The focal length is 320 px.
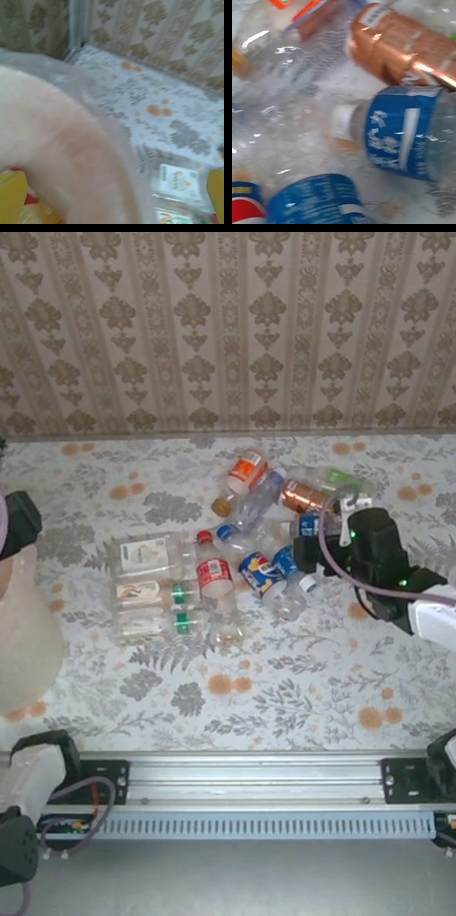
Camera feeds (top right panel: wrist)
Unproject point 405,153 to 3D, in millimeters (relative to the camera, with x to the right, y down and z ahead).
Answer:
(40, 27, 203)

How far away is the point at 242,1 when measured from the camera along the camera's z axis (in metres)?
0.42

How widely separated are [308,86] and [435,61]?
13.1cm

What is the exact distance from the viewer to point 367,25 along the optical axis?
25.3cm

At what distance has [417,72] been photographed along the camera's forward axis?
9.33 inches

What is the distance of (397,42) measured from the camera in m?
0.24

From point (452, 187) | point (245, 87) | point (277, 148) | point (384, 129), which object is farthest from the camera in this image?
point (245, 87)

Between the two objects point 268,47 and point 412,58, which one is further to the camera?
point 268,47

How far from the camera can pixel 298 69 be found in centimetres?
32.6

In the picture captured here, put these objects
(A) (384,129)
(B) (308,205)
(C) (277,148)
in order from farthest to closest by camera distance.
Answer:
(C) (277,148), (A) (384,129), (B) (308,205)

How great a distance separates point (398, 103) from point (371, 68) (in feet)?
0.21

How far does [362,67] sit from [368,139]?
79 mm

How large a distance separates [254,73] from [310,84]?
5.7 cm

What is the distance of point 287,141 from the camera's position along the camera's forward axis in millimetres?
285

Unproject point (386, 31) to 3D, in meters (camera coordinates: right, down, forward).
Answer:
(0.033, -0.063, 0.247)

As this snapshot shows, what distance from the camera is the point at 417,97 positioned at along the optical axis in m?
0.21

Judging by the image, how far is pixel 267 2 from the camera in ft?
1.01

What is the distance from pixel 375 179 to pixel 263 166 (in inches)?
3.91

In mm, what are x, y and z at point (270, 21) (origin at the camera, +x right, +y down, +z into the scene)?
(-70, -87, 306)

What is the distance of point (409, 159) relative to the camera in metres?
0.20

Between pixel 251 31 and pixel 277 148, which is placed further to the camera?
pixel 251 31

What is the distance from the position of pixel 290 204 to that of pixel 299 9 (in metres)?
0.20

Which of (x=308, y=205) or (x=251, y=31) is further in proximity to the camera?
(x=251, y=31)
